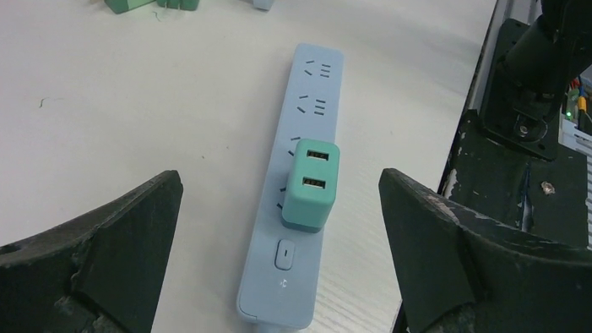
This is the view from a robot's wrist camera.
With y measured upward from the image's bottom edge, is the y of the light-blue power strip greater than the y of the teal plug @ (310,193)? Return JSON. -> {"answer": "no"}
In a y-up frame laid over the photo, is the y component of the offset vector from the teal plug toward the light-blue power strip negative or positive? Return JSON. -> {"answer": "negative"}
